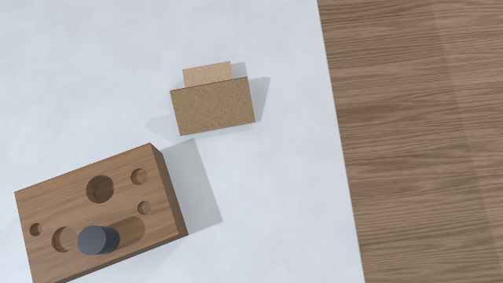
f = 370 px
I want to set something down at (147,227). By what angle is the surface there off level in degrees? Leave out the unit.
0
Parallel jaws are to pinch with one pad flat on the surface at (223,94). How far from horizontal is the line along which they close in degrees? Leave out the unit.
59
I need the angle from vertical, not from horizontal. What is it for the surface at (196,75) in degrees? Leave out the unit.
90
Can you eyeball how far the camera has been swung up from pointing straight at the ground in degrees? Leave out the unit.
15
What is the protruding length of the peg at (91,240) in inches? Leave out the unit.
2
